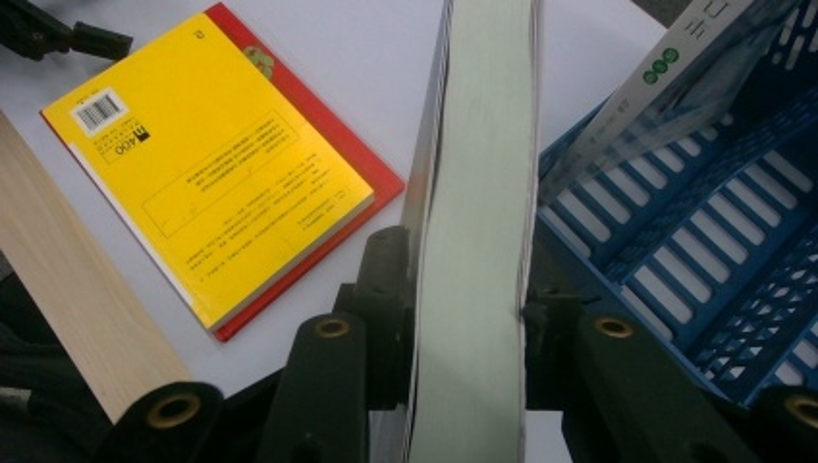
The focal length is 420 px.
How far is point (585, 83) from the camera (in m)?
0.38
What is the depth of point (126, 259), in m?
0.32
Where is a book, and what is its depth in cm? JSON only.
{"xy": [240, 178], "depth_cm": 30.1}
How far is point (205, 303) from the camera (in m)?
0.28
